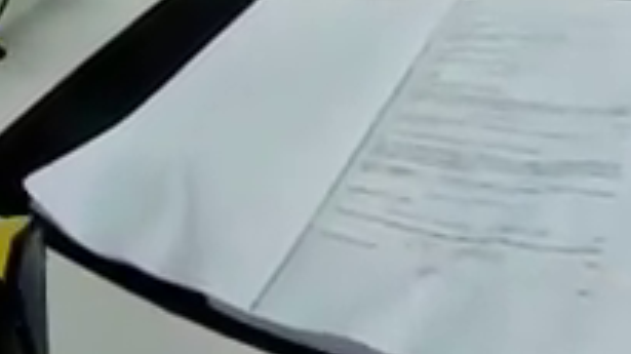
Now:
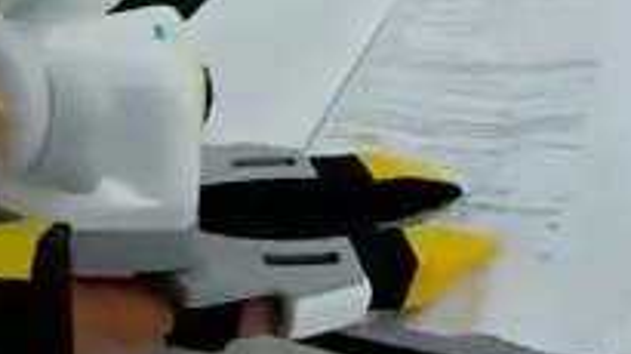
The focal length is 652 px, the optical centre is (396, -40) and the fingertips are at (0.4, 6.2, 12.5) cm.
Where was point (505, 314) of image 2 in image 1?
[537, 352]
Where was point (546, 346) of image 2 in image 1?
out of view
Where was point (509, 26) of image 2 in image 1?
[545, 68]
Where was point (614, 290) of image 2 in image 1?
out of view
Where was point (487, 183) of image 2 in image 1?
[524, 222]
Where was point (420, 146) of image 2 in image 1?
[455, 181]
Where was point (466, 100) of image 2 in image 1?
[502, 138]
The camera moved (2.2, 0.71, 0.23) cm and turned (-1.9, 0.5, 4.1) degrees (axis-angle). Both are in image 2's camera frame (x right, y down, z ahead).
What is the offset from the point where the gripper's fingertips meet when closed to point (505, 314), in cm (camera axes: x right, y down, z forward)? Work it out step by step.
In image 1: (537, 352)
Lens distortion: too large to triangulate
Estimated depth ≈ 21.4 cm
Right of the camera ≈ 4.0 cm
Down from the camera ≈ 13.1 cm
Offset = (right, down, depth) - fingertips = (4.0, 13.1, 21.4) - (0.4, 6.2, 12.5) = (3.6, 6.9, 8.9) cm
Would the fingertips close on that exact spot? no
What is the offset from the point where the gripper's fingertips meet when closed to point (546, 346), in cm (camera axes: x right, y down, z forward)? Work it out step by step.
In image 1: out of view, so can't triangulate
Estimated depth ≈ 19.7 cm
Right of the camera ≈ 5.3 cm
Down from the camera ≈ 13.6 cm
Offset = (right, down, depth) - fingertips = (5.3, 13.6, 19.7) - (0.4, 6.2, 12.5) = (4.9, 7.4, 7.2) cm
Would the fingertips close on that exact spot? no
